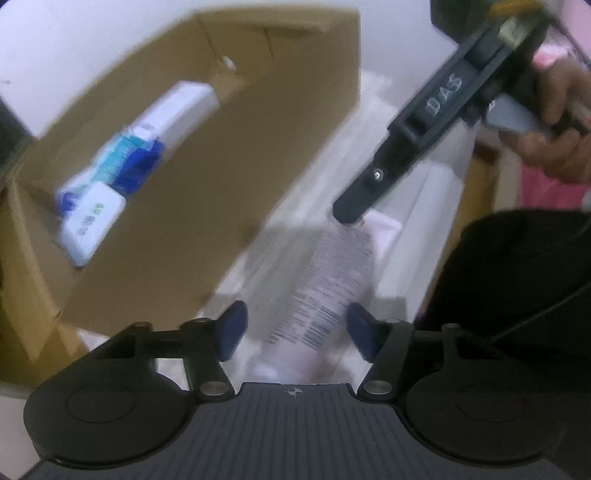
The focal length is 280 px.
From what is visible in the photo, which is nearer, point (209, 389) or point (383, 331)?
point (209, 389)

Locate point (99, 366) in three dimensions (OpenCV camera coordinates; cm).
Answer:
(-6.1, 3.2, 6.1)

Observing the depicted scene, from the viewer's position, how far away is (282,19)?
215mm

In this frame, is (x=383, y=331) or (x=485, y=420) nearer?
(x=485, y=420)

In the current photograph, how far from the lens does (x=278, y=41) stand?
245mm

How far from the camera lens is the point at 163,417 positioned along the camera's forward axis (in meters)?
0.05

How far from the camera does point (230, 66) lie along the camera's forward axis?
296 mm

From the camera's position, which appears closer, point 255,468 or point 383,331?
point 255,468

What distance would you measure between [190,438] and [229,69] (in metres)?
0.39

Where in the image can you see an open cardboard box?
[192,192]

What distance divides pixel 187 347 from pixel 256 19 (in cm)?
32.9

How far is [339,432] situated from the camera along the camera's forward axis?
51 mm

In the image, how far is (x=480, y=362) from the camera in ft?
0.22

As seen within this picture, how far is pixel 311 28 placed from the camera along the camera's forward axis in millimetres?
211

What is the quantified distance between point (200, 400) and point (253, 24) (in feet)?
1.14

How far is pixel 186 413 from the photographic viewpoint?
5.3 cm

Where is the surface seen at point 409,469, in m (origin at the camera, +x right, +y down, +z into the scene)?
(0.020, 0.040, 0.039)
